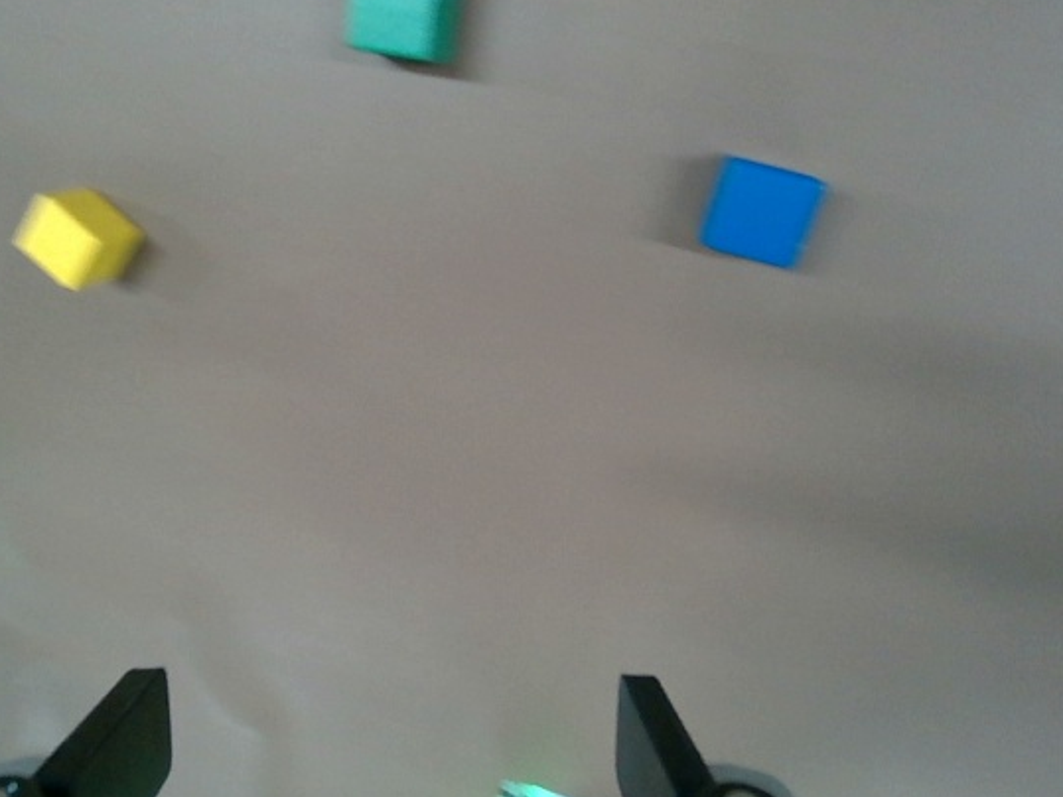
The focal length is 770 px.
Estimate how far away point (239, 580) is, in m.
0.672
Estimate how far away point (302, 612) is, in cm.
66.7
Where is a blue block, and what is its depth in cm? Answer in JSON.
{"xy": [760, 214], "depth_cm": 41.6}
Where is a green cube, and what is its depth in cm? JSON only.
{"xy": [405, 0], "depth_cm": 41.8}
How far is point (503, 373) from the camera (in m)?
0.538
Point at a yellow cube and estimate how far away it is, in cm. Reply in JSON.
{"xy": [73, 231], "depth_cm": 52.9}
